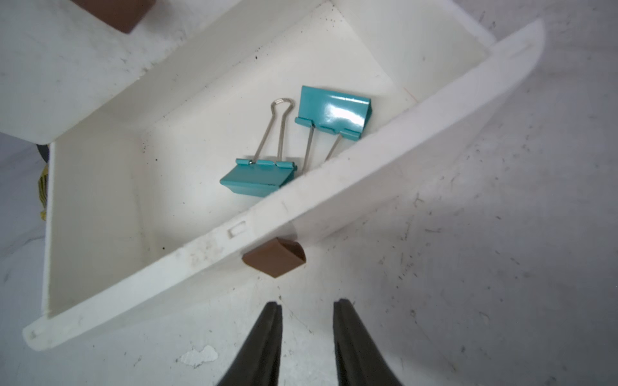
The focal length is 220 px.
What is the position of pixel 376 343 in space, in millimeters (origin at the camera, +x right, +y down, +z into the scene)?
(44, 89, 134)

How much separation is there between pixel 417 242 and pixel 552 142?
0.327ft

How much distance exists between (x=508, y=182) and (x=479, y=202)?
2.1 cm

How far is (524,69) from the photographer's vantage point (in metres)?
0.074

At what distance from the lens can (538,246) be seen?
123 mm

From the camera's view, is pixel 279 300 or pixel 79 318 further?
pixel 279 300

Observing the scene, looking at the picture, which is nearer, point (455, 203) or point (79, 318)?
point (79, 318)

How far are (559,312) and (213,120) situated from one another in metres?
0.264

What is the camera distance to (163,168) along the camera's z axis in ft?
0.665

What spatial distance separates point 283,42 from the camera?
0.639 ft

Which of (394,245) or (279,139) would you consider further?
(279,139)

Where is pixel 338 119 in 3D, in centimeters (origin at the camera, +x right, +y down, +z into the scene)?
(2.4, -4.6, 15.5)

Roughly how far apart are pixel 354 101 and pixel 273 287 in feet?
0.453

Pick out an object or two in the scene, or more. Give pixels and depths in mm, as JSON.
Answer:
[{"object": "open white plastic drawer", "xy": [200, 246], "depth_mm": 95}]

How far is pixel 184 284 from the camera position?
9.9cm

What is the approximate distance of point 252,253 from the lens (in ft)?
0.341

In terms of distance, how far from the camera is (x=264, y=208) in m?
0.099

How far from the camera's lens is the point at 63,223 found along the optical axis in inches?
5.37
